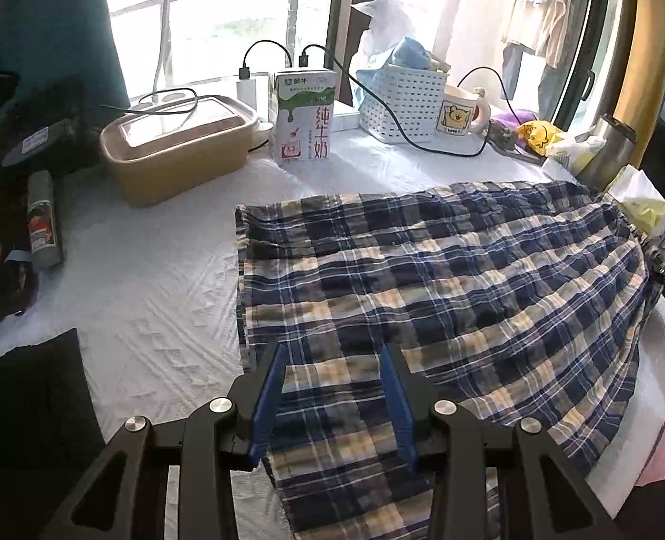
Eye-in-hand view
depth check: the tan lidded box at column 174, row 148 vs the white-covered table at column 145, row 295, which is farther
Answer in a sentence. Depth comparison of the tan lidded box at column 174, row 148 and the white-covered table at column 145, row 295: the farther is the tan lidded box.
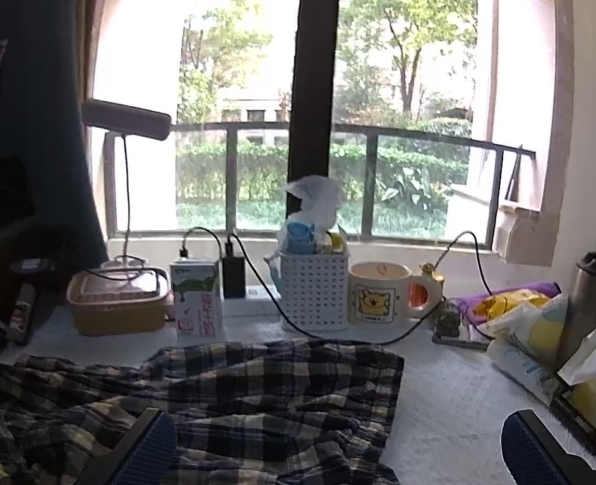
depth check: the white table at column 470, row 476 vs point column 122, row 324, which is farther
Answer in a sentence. Depth comparison of the white table at column 470, row 476 and point column 122, row 324: the farther is point column 122, row 324.
